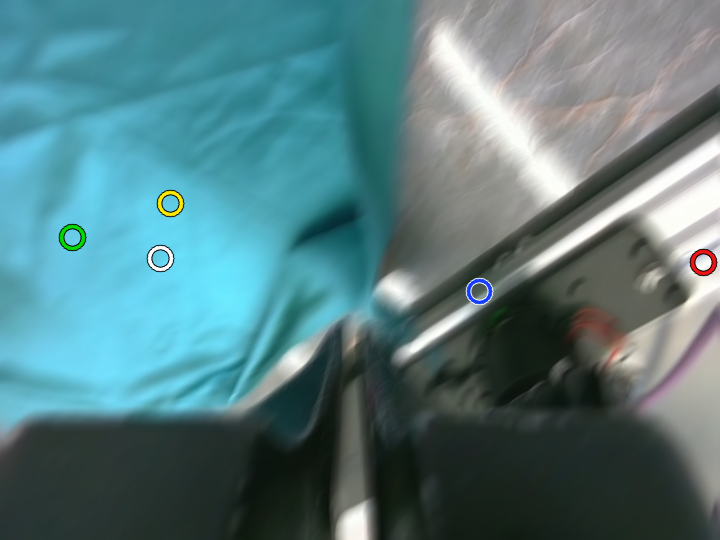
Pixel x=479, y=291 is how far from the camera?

roughly 28 cm

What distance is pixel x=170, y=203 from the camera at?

roughly 28 cm

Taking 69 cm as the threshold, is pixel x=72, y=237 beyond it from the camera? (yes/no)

no

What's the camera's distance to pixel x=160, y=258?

roughly 30 cm

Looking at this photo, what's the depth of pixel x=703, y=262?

roughly 26 cm

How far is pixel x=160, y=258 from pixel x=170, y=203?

roughly 4 cm

